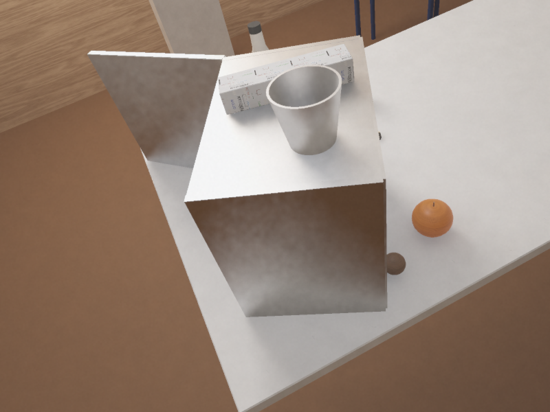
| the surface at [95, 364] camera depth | 159.7 centimetres |
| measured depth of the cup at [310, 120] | 46.8 centimetres |
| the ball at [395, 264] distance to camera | 69.7 centimetres |
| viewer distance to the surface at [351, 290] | 63.9 centimetres |
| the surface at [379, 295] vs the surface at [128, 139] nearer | The surface at [379, 295] |
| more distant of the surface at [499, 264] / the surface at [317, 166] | The surface at [499, 264] |
